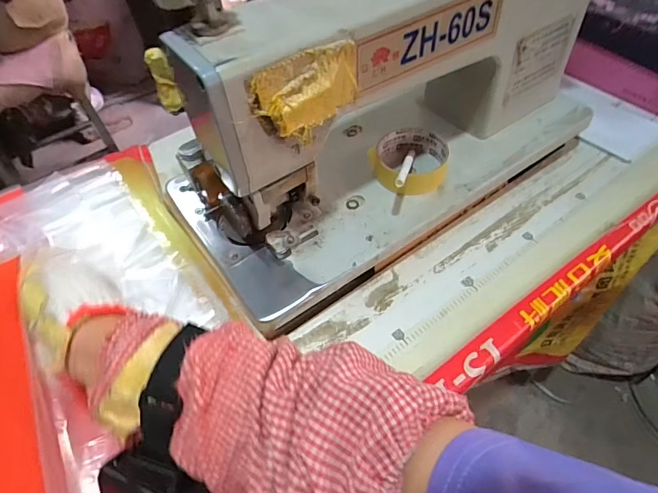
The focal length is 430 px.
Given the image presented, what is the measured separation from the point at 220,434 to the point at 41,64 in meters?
1.412

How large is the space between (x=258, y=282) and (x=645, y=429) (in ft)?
3.953

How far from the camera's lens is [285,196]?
17.65 inches

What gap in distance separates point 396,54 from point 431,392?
10.70 inches

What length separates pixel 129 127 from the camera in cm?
189.5

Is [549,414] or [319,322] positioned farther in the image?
[549,414]

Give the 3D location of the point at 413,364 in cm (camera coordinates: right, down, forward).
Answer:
(8.0, 11.2, 40.5)

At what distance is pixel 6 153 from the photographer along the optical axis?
1.549m

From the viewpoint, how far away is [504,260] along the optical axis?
47.9cm

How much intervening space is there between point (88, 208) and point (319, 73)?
13.16 inches

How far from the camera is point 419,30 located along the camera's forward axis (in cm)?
35.5

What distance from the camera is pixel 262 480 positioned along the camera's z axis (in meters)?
0.225

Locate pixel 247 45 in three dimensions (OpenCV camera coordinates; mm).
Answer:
(-56, -139, 294)

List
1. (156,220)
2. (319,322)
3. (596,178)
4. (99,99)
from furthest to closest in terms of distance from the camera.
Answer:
(99,99)
(596,178)
(156,220)
(319,322)

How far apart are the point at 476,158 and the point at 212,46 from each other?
0.334 m

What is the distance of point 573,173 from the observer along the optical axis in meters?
0.559

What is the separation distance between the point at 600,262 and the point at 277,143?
0.374 m

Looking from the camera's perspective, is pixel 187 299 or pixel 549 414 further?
pixel 549 414

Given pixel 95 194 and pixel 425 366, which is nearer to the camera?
pixel 425 366

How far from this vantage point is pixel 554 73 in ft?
1.732

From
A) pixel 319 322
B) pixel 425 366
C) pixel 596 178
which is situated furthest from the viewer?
pixel 596 178

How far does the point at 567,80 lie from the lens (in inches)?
27.64

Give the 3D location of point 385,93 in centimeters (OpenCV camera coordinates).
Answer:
(5.1, -13.7, 38.3)
